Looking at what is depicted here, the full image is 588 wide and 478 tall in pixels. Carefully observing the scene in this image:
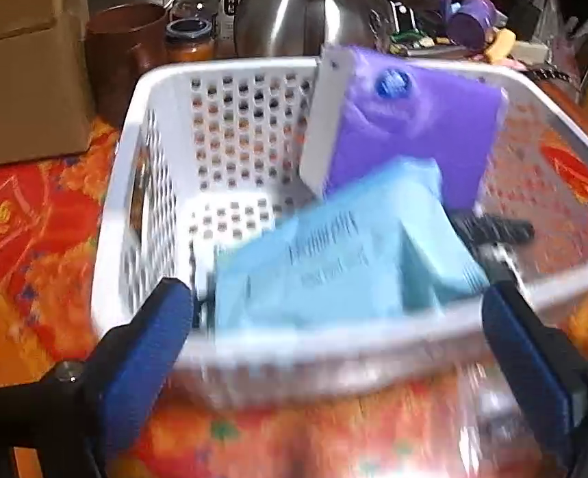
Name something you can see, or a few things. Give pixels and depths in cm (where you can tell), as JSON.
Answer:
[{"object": "purple tissue pack", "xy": [416, 133], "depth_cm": 24.7}, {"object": "white perforated basket", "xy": [157, 161]}, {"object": "light blue tissue pack", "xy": [340, 263]}]

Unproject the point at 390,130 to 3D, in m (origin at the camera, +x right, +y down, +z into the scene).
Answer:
(0.058, -0.065, 0.243)

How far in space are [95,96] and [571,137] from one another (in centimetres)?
46.0

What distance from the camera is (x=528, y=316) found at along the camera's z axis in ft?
0.30

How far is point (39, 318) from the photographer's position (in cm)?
27.8

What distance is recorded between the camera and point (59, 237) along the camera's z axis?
1.074ft

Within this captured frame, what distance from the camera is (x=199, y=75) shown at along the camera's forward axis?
278 millimetres

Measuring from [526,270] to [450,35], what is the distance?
0.39 meters

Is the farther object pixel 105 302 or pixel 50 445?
pixel 105 302

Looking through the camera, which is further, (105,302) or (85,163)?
(85,163)

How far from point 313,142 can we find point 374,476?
0.22 m

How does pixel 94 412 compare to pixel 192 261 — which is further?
pixel 192 261

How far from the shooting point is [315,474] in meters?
0.23

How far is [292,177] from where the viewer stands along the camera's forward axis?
357 mm

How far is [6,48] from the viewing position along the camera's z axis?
0.28 m

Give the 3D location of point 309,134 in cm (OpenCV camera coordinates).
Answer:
(1.0, -7.2, 28.6)

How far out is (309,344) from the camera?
153 mm

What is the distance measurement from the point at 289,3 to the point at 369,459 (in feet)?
1.23
